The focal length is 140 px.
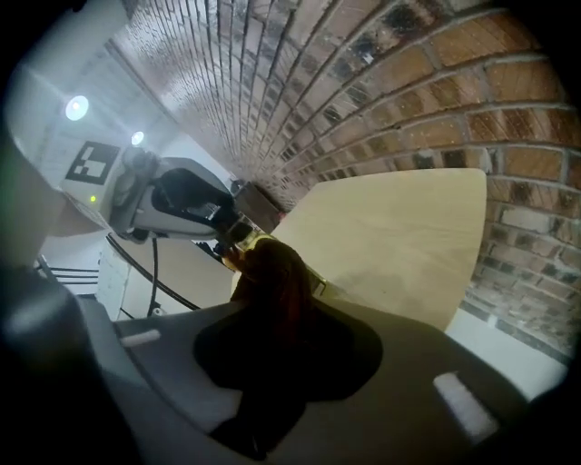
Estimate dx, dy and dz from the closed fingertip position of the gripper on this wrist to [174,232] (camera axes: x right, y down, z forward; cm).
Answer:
(-11.3, -4.8, 1.0)

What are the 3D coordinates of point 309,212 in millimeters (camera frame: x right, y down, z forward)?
(68, -56, 502)

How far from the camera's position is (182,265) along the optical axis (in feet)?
4.602

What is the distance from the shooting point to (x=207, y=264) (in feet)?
5.888

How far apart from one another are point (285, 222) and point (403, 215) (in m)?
0.456

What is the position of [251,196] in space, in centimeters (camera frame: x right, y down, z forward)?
(-58.1, -45.7, 198.2)

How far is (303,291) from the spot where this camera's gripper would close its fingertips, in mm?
34

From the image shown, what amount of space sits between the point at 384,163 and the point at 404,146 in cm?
8.1

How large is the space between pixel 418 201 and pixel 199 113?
1774 millimetres

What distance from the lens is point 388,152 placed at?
265 mm

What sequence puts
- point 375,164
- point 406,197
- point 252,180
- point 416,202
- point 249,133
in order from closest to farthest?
point 416,202, point 406,197, point 375,164, point 249,133, point 252,180

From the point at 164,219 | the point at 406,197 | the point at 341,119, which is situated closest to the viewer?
the point at 164,219

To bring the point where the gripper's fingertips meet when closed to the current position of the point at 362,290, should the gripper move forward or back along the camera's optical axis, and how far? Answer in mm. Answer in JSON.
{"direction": "forward", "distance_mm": 71}

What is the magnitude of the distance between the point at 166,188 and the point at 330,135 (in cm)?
42.1

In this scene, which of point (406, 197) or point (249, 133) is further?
point (249, 133)

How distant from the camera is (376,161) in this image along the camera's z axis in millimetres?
315

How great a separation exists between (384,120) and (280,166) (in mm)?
703

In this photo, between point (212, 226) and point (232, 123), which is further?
point (232, 123)

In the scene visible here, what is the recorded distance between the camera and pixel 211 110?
2.517 feet

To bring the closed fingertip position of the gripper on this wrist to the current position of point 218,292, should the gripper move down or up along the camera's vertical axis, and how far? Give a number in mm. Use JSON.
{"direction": "down", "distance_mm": 804}

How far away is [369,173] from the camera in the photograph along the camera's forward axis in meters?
0.369

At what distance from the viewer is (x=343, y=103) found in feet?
0.785

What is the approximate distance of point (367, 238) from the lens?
0.236 m

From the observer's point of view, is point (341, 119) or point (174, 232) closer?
point (174, 232)

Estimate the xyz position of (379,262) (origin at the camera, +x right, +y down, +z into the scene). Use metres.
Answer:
(0.137, 0.054, 0.188)

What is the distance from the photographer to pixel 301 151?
1.765 feet

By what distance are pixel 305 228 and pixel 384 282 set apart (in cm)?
29.4
